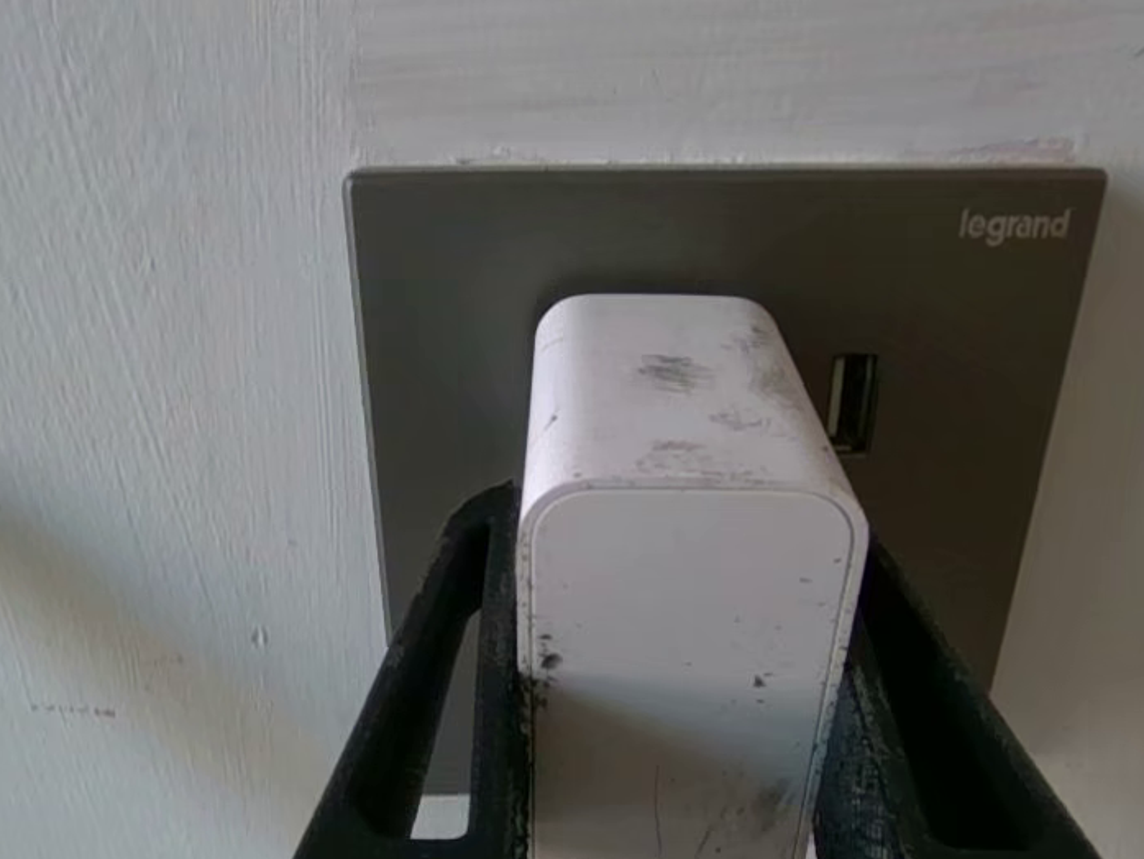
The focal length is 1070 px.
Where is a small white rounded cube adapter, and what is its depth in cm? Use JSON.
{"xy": [688, 621], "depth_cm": 9.6}
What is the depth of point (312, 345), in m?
0.137
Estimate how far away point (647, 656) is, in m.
0.098
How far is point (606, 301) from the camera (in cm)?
12.6
